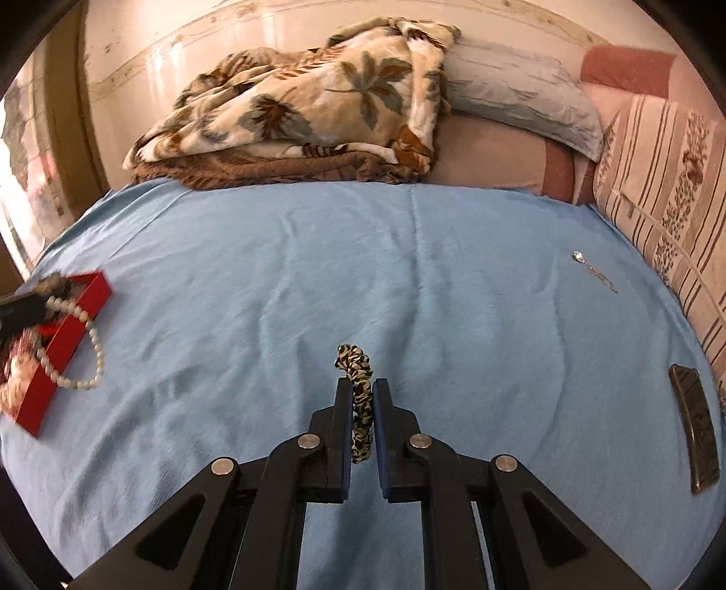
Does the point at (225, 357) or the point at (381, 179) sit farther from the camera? The point at (381, 179).
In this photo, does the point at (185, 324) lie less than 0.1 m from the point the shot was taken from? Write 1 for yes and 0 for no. 0
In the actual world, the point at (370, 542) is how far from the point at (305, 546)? 0.036 m.
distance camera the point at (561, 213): 0.401 m.
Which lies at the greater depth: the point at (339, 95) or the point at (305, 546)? The point at (339, 95).
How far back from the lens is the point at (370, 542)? 0.116 m.
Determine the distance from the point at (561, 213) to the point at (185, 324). 0.612 m.
